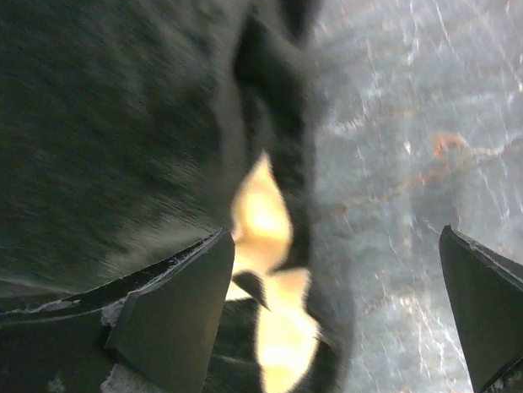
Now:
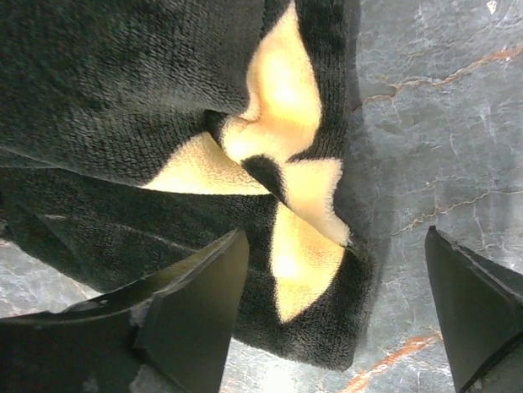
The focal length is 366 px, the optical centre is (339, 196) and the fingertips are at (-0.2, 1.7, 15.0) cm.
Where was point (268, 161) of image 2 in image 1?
[251, 275]
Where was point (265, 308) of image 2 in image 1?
out of view
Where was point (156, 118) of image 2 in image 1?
[165, 249]
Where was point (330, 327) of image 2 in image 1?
out of view
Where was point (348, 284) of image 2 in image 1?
[323, 366]
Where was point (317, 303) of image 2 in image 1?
[299, 385]
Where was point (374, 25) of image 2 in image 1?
[327, 161]
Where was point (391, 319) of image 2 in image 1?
[358, 391]
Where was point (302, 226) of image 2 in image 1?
[281, 324]
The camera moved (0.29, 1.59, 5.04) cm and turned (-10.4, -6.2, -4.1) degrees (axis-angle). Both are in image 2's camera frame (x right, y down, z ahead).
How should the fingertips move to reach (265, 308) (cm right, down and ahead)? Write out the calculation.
Match in image 1: out of view, so can't triangulate
Depth ≈ 17.8 cm
Right of the camera = (x − centre x) × depth ÷ focal length = (265 − 339) × 17.8 ÷ 366 = -3.6 cm
Down from the camera = (y − centre y) × depth ÷ focal length = (308 − 196) × 17.8 ÷ 366 = 5.4 cm
From the fingertips = (right, down, depth) − fingertips = (-3.6, 5.4, 17.8) − (-0.2, 1.7, 15.0) = (-3.4, 3.7, 2.8) cm
Would closing now pinch that exact spot? no
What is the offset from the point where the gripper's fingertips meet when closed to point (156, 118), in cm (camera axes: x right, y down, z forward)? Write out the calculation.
Match in image 1: (165, 249)
Lens distortion: small
Without the rotation = (165, 249) rotated by (10.4, 6.2, 4.1) degrees = (212, 171)
Disparity in x = 212 − 156 = 56 px
Pixels from centre = 212 − 339 = -127 px
Depth = (focal length × move right − pixels from centre × move ahead) ÷ disparity = (366 × 0.29 − (-127) × 5.04) ÷ 56 = (106.14 − (-640.08)) ÷ 56 = 746.22 ÷ 56 = 13.3 cm
Right of the camera = (x − centre x) × depth ÷ focal length = (156 − 339) × 13.3 ÷ 366 = -6.7 cm
Down from the camera = (y − centre y) × depth ÷ focal length = (118 − 196) × 13.3 ÷ 366 = -2.8 cm
From the fingertips = (right, down, depth) − fingertips = (-6.7, -2.8, 13.3) − (-0.2, 1.7, 15.0) = (-6.5, -4.5, -1.7) cm
Would closing now pinch that exact spot? no
